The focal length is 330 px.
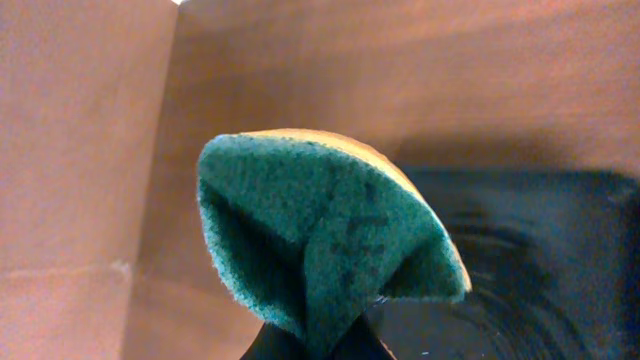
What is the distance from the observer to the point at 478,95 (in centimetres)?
26.9

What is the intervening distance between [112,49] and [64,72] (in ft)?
0.235

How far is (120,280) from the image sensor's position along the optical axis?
46.5 cm

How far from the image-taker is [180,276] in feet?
1.360

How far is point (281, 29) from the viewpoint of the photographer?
0.399m

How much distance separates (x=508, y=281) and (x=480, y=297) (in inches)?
0.92

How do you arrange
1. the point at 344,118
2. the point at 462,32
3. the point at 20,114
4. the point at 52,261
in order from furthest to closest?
the point at 52,261, the point at 20,114, the point at 344,118, the point at 462,32

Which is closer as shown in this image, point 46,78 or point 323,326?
point 323,326

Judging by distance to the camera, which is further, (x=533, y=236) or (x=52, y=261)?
(x=52, y=261)

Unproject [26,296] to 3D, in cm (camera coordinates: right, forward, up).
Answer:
(-35.8, 39.1, -14.0)

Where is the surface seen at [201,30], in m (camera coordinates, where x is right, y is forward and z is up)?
(-0.178, 0.482, 0.225)

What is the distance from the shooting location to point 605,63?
9.01 inches

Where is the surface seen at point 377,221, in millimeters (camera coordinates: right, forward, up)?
(13, 74, -9)

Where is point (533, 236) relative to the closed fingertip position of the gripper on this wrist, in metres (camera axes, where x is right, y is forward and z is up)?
(0.153, 0.135, -0.006)

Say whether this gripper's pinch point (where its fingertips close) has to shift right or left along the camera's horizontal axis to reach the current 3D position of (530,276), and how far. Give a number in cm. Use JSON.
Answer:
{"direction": "right", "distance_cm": 15.0}

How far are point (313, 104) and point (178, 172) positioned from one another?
0.226 meters

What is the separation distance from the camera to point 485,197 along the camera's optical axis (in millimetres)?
250

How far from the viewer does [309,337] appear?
6.5 cm

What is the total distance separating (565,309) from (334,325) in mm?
226

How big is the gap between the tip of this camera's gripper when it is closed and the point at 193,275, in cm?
35.6

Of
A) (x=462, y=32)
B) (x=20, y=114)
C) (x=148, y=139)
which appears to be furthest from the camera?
(x=148, y=139)

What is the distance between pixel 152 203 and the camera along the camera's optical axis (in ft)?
1.545

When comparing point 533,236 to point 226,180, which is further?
point 533,236

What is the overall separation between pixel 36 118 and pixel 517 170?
51.7cm

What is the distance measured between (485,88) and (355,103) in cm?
11.8

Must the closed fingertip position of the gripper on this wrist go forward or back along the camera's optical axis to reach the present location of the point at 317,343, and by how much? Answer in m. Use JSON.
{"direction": "back", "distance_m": 0.032}

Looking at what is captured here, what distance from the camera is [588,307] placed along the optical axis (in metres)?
0.210
